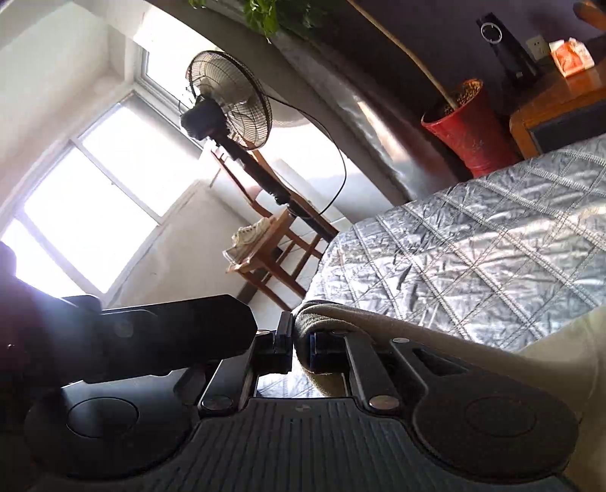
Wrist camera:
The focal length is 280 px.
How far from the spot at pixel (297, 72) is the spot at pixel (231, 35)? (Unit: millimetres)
Roughly 277 mm in a straight line.
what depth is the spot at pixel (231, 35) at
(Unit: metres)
Its depth is about 0.736 m.
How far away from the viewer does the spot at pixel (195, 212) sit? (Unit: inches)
About 82.0 in.
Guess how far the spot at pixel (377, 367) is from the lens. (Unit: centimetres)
About 7.2 cm.
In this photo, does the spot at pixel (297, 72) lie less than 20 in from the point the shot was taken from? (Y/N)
N
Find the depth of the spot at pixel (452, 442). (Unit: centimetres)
Roughly 3.9 cm.
